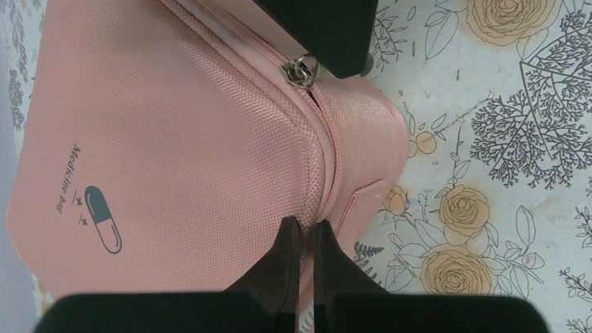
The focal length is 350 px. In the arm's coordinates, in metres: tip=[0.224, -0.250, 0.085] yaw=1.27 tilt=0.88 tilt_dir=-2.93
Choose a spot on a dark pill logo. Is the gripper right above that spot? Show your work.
Dark pill logo: pixel (99, 210)
Spot straight below the gripper: (377, 196)
Offset right in the image: about -0.126 m
Offset up in the image: about -0.005 m
Image right, in the arm's axes = (cos(yaw), sin(yaw)) = (cos(1.27), sin(1.27)) = (0.296, 0.955)
Image up, in the arm's axes = (-sin(yaw), cos(yaw)) = (-0.955, 0.296)
Move = offset right * image right + offset up * image up = -0.126 * (0.296, 0.955) + (-0.005) * (-0.955, 0.296) = (-0.033, -0.122) m
Target = tip + move = (0.224, -0.250) + (-0.033, -0.122) = (0.191, -0.372) m
Distance to move = sqrt((-0.033)^2 + (-0.122)^2) = 0.126 m
Lined up (within 0.02 m)? 0.126 >= 0.02, so no
